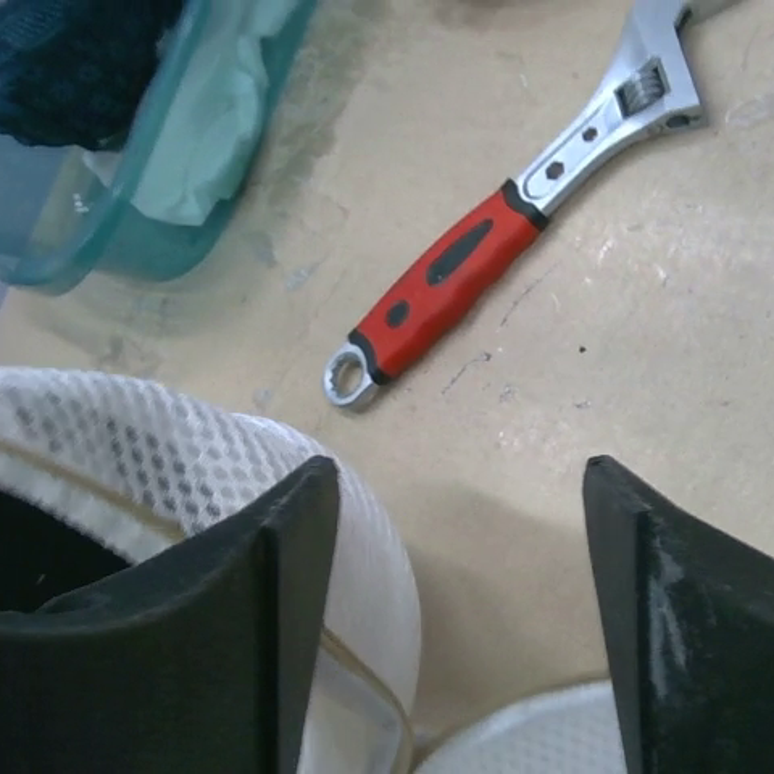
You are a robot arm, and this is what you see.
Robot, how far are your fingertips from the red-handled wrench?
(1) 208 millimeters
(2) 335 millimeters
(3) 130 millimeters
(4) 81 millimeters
(1) 208 millimeters

